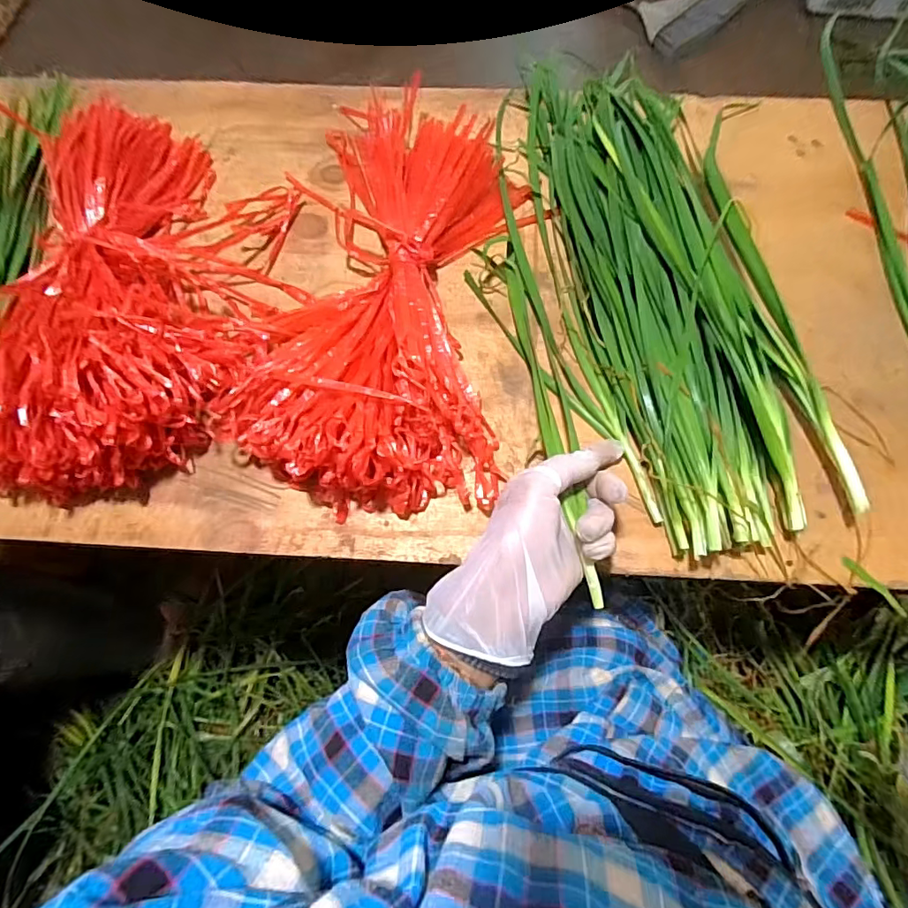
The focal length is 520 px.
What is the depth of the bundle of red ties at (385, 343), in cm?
41.1
